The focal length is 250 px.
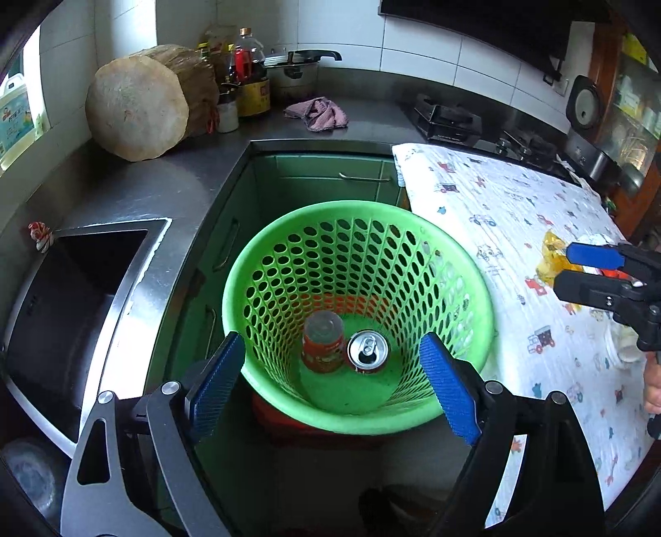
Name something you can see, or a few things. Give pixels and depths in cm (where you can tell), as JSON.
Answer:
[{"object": "orange-labelled can", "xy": [323, 343], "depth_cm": 33.2}, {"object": "red can", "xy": [367, 353]}, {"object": "steel sink", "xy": [74, 298]}, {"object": "green basket", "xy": [455, 256], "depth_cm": 27.4}, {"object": "yellow wrapper", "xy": [552, 252], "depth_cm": 24.4}, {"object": "printed cloth", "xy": [496, 207], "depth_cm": 36.7}]

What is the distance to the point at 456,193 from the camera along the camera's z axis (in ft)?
1.250

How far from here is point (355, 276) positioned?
400 mm

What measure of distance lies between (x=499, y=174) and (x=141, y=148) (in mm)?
854

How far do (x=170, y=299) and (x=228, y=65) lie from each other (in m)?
0.686

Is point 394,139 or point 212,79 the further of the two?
point 394,139

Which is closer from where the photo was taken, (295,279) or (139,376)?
(139,376)

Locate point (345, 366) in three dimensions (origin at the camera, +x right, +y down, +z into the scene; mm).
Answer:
(21, 171, 415)

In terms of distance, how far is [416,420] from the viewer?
0.157m

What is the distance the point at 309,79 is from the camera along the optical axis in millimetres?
670

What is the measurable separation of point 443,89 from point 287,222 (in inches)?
39.07

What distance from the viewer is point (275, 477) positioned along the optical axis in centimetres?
61.6

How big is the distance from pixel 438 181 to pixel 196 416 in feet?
1.470

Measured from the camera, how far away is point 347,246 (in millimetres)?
356

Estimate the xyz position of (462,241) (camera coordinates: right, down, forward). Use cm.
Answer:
(17.4, -3.5, 31.0)

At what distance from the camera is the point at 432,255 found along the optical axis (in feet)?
1.001

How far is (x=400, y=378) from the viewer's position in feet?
1.301

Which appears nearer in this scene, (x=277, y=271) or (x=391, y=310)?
(x=277, y=271)
